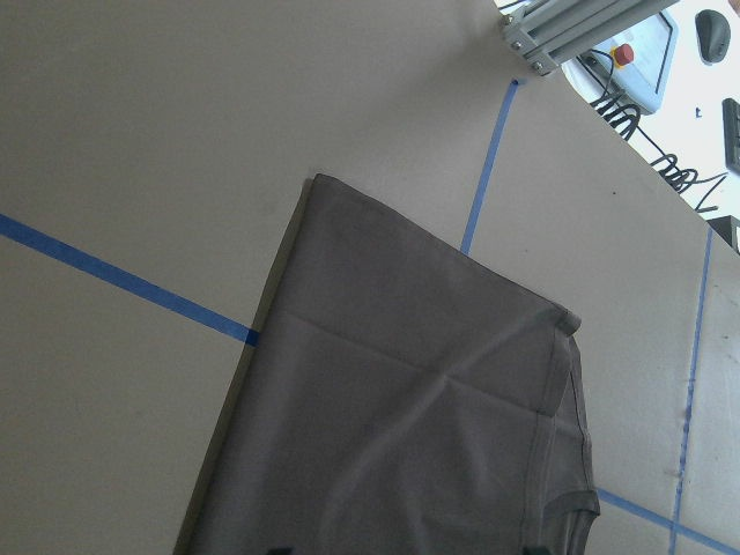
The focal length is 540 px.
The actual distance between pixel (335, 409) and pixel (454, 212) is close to 206 mm.
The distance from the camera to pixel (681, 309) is 678 mm.
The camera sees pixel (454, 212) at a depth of 479 mm.
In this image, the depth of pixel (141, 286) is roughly 325 mm.
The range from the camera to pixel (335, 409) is 387 mm.
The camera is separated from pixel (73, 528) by 290 mm.
